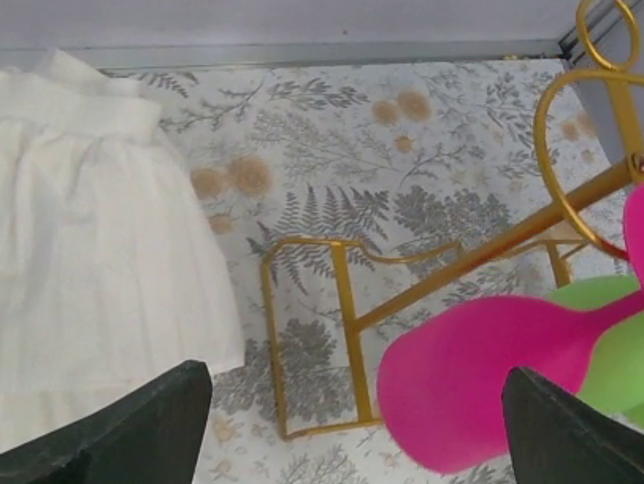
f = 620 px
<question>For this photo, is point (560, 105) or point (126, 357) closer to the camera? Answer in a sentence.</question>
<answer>The closer one is point (126, 357).</answer>
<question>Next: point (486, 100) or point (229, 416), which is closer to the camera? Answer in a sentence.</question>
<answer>Point (229, 416) is nearer.</answer>
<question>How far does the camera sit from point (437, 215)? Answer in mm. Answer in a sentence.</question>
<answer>It's roughly 624 mm from the lens.</answer>
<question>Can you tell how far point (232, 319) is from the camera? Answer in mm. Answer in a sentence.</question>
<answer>I'd estimate 480 mm.</answer>
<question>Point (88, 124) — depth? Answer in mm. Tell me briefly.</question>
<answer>About 467 mm from the camera.</answer>
